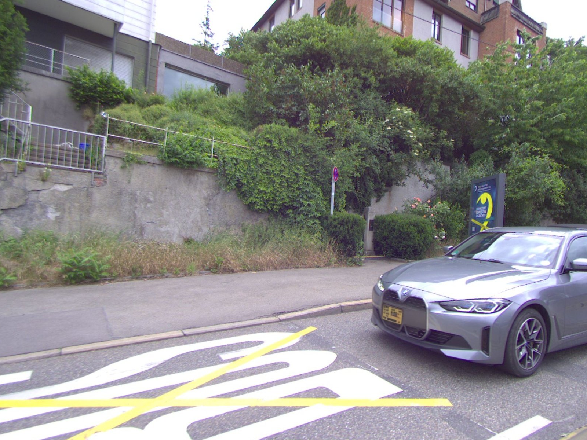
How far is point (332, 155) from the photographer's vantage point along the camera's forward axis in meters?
11.1

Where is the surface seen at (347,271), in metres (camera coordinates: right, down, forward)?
(1.33, 1.20, 8.78)

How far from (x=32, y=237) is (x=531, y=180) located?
1404 cm

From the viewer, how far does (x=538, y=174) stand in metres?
11.8

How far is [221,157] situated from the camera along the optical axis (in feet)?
34.2

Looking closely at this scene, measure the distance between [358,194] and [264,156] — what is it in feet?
14.9

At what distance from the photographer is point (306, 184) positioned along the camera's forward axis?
1131 centimetres

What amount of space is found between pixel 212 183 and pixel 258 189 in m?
1.30

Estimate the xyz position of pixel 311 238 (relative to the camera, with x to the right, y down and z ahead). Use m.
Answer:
(0.50, 0.50, 10.10)

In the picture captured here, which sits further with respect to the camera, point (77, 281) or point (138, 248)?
point (138, 248)

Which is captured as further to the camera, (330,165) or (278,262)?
(330,165)

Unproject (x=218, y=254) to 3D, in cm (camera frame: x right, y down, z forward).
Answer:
(-174, 78, 840)

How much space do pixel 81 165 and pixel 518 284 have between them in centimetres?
1070

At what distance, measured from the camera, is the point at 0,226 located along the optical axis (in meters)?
7.55

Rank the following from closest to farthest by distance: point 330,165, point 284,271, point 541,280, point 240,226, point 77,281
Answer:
point 541,280
point 77,281
point 284,271
point 240,226
point 330,165

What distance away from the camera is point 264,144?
10973 millimetres

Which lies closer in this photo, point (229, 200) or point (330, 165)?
point (229, 200)

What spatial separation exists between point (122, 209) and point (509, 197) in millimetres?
12345

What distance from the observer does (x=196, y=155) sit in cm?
944

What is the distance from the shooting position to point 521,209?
13207mm

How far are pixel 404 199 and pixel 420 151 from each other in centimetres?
232

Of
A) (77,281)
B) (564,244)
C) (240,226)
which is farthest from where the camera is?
(240,226)

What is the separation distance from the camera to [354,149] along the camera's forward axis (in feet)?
38.6
